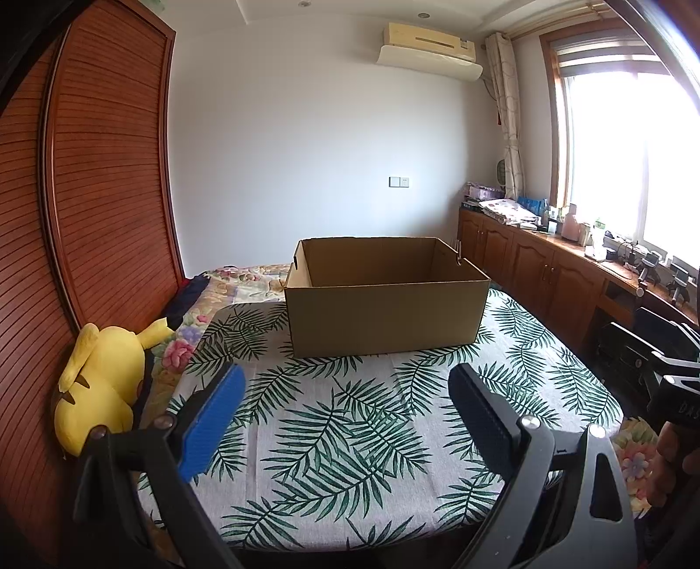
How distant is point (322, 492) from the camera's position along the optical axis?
212 millimetres

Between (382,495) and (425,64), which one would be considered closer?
(382,495)

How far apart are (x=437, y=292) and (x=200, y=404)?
13.45 inches

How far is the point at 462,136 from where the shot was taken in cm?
192.4

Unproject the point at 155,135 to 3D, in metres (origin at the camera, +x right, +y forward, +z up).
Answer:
(-0.856, 0.814, 0.693)

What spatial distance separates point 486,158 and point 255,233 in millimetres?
2177

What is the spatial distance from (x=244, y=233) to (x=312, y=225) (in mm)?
574

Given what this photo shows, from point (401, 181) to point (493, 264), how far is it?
99.4cm

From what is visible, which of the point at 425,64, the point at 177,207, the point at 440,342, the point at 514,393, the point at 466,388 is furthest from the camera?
the point at 177,207

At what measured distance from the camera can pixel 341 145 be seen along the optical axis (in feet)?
6.163

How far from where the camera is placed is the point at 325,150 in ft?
6.172

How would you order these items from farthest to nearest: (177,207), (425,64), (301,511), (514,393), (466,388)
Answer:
1. (177,207)
2. (425,64)
3. (514,393)
4. (301,511)
5. (466,388)

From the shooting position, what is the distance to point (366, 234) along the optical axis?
2.233m

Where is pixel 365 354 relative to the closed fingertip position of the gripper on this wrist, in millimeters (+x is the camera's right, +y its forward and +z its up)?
(28, 280, -64)

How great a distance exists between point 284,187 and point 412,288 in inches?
74.35

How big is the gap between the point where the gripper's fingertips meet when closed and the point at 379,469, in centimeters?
18.9

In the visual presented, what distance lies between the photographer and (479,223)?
1929mm

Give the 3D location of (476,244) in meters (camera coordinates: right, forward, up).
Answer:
(1.055, 2.013, 0.386)

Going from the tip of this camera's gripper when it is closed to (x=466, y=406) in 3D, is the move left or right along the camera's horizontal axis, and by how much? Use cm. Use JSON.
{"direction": "right", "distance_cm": 4.7}

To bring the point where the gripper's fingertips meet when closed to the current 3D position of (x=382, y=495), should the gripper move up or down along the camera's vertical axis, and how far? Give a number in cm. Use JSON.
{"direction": "down", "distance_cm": 16.6}

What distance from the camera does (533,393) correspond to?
1.007ft

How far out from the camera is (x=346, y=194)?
6.754 ft

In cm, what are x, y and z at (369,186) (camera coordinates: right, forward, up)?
(17.4, 205.3, 84.0)

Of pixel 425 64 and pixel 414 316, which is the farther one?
pixel 425 64

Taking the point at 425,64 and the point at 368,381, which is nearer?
the point at 368,381

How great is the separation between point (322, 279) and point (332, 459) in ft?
1.321

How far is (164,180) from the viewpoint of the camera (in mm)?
949
